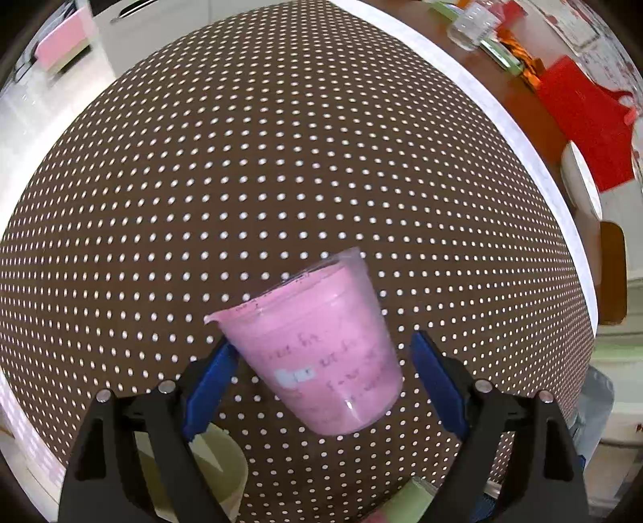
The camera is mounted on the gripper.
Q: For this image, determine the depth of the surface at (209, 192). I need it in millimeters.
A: 140 mm
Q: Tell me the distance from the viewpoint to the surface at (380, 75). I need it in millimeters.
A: 191 mm
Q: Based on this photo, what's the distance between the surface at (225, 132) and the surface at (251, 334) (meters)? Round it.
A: 0.14 m
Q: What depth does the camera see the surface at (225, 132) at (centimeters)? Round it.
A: 15 cm
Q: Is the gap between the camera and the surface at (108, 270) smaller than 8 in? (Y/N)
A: Y
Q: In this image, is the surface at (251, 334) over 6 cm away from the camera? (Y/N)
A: Y
